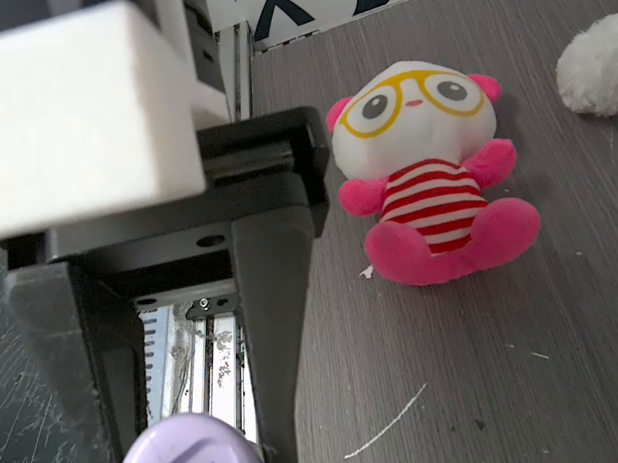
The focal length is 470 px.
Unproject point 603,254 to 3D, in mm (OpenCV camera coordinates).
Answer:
(203, 15, 403)

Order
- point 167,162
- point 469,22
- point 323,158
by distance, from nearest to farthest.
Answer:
point 167,162 → point 323,158 → point 469,22

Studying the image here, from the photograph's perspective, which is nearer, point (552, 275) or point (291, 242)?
point (291, 242)

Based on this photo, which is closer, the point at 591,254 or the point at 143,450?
the point at 143,450

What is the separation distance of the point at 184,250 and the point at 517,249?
29.4 cm

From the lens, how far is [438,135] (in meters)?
0.395

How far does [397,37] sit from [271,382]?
0.520 m

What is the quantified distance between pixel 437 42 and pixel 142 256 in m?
0.497

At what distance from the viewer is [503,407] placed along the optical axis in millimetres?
362

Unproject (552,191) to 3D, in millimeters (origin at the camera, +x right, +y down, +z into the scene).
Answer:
(184, -30, 436)

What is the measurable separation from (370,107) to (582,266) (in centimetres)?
18.9

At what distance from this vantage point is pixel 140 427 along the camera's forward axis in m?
0.137

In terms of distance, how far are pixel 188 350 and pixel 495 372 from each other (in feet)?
0.800

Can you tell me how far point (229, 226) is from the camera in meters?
0.122

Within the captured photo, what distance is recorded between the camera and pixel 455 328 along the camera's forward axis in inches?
15.54

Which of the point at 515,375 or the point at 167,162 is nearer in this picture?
the point at 167,162

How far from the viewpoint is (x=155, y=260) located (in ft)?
0.422

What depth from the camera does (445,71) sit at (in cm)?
42.6

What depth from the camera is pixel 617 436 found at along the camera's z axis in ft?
1.130

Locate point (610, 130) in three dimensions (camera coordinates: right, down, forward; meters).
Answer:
(0.232, -0.076, 0.453)

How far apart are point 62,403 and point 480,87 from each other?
16.88 inches

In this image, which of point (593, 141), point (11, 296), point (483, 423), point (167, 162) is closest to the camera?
point (167, 162)

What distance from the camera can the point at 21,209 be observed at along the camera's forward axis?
4.6 centimetres
